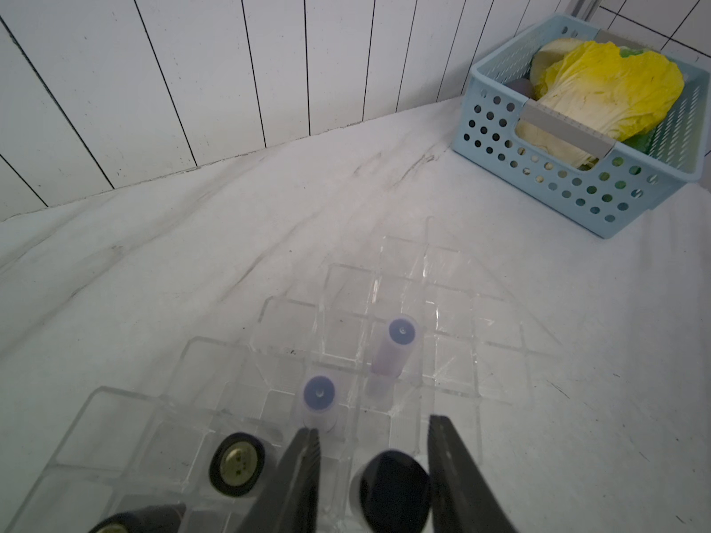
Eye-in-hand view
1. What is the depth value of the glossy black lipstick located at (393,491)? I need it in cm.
Roughly 8 cm.
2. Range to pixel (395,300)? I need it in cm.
About 23 cm.
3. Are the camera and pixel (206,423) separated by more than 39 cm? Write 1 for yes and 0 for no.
0
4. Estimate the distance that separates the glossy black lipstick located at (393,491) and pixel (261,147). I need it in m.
That's roughly 0.34 m.
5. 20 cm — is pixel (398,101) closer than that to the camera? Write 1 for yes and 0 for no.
0
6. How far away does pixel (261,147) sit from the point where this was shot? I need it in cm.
I'd estimate 34 cm.
